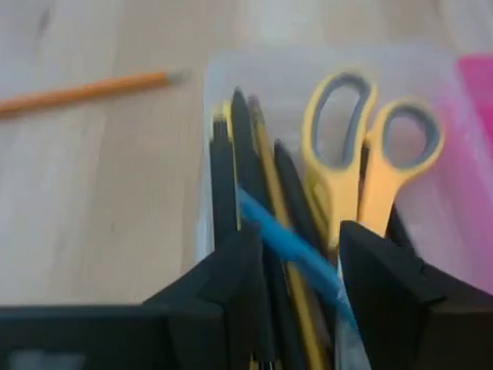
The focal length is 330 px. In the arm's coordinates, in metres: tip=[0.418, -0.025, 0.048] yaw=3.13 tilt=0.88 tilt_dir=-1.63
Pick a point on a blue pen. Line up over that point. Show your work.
Blue pen: pixel (279, 236)
Where the gripper would land: (292, 272)
Gap right in the image ≈ -0.006 m
Gap up in the image ≈ 0.014 m
Image right, in the arm's axes = (cos(yaw), sin(yaw)) = (cos(3.13), sin(3.13)) = (-1.000, 0.012)
Image up, in the arm's axes = (-sin(yaw), cos(yaw)) = (-0.012, -1.000)
Move = gap right × image right + gap up × image up = -0.006 × (-1.000, 0.012) + 0.014 × (-0.012, -1.000) = (0.006, -0.014) m
Goal = tip + move = (0.418, -0.025) + (0.006, -0.014) = (0.424, -0.039) m
Length of the move = √(0.006² + (-0.014)²) = 0.015 m
Lined up before moving (within 0.02 m)? 0.015 < 0.02, so yes
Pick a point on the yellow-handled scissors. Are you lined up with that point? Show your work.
Yellow-handled scissors: pixel (372, 154)
Where the gripper would land: (292, 272)
Gap right in the image ≈ 0.040 m
Gap up in the image ≈ 0.058 m
Image right, in the arm's axes = (cos(yaw), sin(yaw)) = (cos(3.13), sin(3.13)) = (-1.000, 0.012)
Image up, in the arm's axes = (-sin(yaw), cos(yaw)) = (-0.012, -1.000)
Move = gap right × image right + gap up × image up = 0.040 × (-1.000, 0.012) + 0.058 × (-0.012, -1.000) = (-0.041, -0.058) m
Goal = tip + move = (0.418, -0.025) + (-0.041, -0.058) = (0.377, -0.083) m
Length of the move = √((-0.041)² + (-0.058)²) = 0.071 m
Lined up (within 0.02 m)? 0.071 ≥ 0.02, so no
